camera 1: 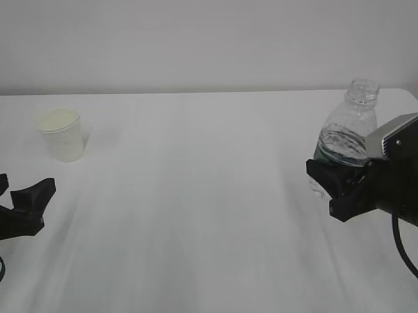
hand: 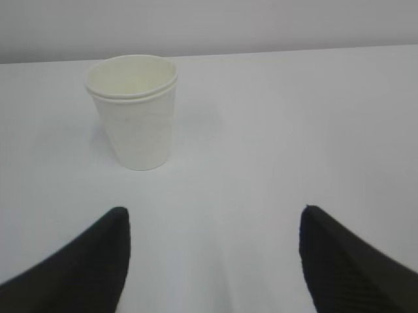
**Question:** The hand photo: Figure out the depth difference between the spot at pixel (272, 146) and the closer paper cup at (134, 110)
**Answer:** I'd say 0.079 m.

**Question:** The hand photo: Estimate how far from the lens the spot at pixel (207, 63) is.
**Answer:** Estimated at 0.471 m.

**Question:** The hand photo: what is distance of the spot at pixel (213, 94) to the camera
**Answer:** It's 0.402 m away.

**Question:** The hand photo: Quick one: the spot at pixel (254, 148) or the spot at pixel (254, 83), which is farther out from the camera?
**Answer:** The spot at pixel (254, 83), I'd say.

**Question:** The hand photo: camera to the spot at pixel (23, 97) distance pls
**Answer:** The camera is 0.384 m from the spot at pixel (23, 97).

